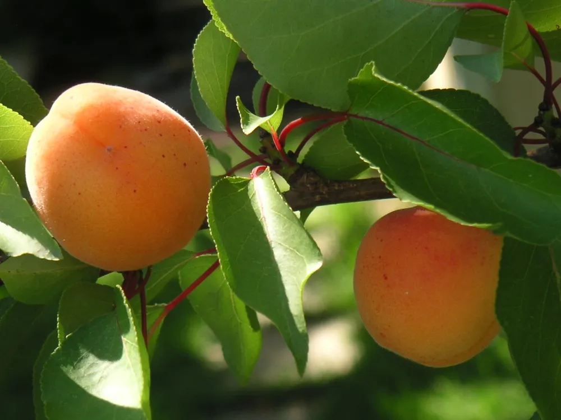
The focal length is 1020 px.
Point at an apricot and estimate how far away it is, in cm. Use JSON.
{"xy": [118, 177], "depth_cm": 25.4}
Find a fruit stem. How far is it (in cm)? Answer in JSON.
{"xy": [182, 297], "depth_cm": 28.8}
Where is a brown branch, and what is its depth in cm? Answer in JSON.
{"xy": [330, 190], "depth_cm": 28.0}
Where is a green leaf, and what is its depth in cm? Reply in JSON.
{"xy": [265, 253], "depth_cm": 23.5}
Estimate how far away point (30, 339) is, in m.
0.291
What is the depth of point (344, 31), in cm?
24.7
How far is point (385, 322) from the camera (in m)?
0.284
